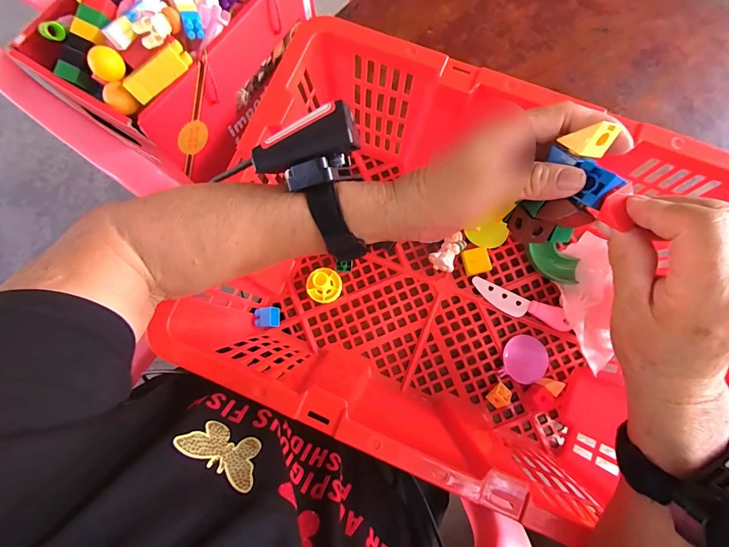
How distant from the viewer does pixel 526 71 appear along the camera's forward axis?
0.503 meters

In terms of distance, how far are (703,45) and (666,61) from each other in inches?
2.49

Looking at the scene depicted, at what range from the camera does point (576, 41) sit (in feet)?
1.667

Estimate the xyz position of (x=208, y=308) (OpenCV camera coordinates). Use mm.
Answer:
(-150, 34, 329)

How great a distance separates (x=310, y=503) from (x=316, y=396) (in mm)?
74

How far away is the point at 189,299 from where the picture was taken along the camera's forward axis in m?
0.305

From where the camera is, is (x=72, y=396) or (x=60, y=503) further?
(x=72, y=396)

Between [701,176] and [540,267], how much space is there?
0.168m

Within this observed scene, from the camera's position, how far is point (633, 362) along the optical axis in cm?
19.8

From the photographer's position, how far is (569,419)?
41.1cm

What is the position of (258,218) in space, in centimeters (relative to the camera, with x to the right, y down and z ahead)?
(-7.2, -3.8, 23.4)

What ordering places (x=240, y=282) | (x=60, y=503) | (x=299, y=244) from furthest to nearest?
(x=240, y=282)
(x=299, y=244)
(x=60, y=503)

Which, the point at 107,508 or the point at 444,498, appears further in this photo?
the point at 444,498

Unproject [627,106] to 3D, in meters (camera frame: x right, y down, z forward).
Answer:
(0.374, -0.238, 0.490)

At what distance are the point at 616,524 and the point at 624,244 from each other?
189 mm

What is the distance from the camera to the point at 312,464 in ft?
0.939

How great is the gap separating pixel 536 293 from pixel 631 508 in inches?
10.11

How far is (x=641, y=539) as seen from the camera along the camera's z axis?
211mm

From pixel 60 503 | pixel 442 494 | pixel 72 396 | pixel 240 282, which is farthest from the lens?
pixel 442 494

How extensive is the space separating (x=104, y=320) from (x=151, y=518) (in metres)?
0.112

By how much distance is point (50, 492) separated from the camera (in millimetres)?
152

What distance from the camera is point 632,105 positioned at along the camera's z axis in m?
0.490

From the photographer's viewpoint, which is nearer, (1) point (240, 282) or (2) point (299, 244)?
(2) point (299, 244)
